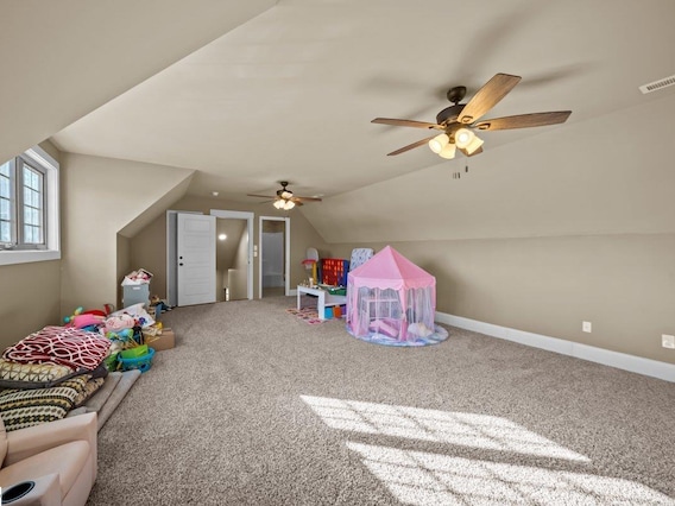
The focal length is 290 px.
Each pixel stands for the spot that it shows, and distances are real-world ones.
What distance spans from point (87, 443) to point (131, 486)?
36cm

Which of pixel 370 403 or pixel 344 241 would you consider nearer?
pixel 370 403

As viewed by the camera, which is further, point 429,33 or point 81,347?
point 81,347

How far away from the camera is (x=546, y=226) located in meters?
3.89

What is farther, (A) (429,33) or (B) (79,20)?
(A) (429,33)

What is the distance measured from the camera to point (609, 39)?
1.77 metres

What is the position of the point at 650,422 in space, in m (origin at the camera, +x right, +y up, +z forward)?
(2.31, -1.26, 2.30)

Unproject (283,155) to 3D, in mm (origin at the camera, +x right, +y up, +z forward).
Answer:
(-693, 1235, 3650)

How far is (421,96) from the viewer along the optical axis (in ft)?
7.76

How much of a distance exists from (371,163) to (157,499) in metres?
3.87

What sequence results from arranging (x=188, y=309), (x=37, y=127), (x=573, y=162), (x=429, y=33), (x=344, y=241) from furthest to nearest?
(x=344, y=241)
(x=188, y=309)
(x=573, y=162)
(x=429, y=33)
(x=37, y=127)

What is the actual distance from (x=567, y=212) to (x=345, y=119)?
9.42ft

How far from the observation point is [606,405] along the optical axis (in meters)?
2.52

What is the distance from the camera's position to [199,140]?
314 cm

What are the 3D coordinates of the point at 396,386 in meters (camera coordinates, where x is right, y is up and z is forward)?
(0.54, -1.25, 2.77)

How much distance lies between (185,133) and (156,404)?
8.33 ft

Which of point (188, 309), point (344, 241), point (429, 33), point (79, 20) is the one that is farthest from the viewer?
point (344, 241)

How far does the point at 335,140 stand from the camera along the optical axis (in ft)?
10.6

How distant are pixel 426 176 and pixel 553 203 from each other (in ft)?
5.21

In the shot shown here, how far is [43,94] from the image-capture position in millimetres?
822

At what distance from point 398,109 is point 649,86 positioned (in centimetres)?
176

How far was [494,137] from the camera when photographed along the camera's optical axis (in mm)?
3180

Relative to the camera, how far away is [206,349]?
11.7ft
